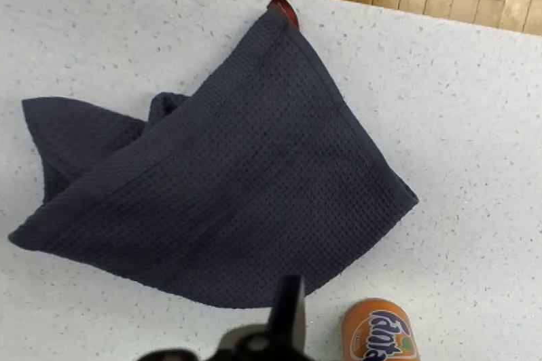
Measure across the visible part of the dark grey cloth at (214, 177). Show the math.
Real span ~ 22.2 cm
Edges: (28, 248), (358, 123)
Span in pixels = sqrt((358 - 28)**2 + (248 - 123)**2) = 353 px
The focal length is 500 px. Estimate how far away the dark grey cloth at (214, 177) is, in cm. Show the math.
Distance from the camera = focal length * real span / span in pixels = 500 * 22.2 / 353 = 31.4 cm
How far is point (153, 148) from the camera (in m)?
0.303
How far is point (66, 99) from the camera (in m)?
0.319
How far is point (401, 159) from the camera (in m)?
0.361
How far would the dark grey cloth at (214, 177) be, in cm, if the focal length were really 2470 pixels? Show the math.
Distance from the camera = focal length * real span / span in pixels = 2470 * 22.2 / 353 = 155.3 cm
